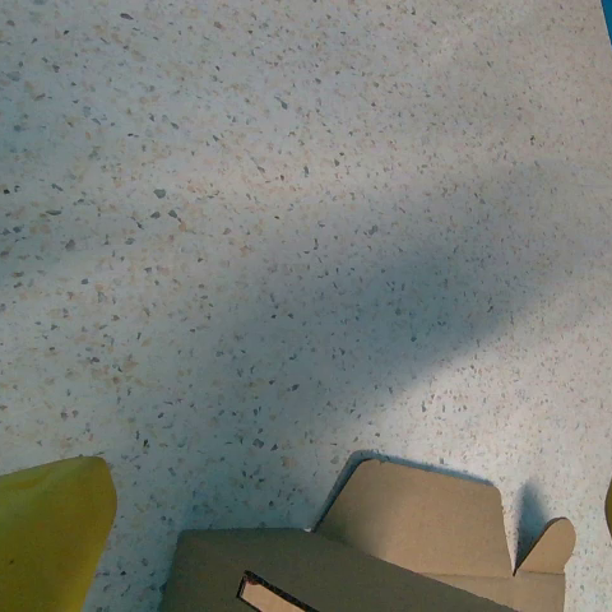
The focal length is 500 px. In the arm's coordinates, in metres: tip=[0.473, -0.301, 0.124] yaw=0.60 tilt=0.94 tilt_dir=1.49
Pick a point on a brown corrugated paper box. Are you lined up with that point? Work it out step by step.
Brown corrugated paper box: at (408, 538)
Spot straight below the gripper: (158, 448)
Offset right in the image: about 0.125 m
Offset up in the image: about -0.048 m
Image right, in the arm's axes = (cos(yaw), sin(yaw)) = (cos(0.60), sin(0.60)) = (0.825, 0.565)
Image up, in the arm's axes = (-sin(yaw), cos(yaw)) = (-0.565, 0.825)
Move = offset right * image right + offset up * image up = 0.125 * (0.825, 0.565) + (-0.048) * (-0.565, 0.825) = (0.130, 0.031) m
Goal = tip + move = (0.473, -0.301) + (0.130, 0.031) = (0.603, -0.270) m
Length of the move = sqrt(0.130^2 + 0.031^2) = 0.134 m
Lined up (within 0.02 m)? 0.134 >= 0.02, so no
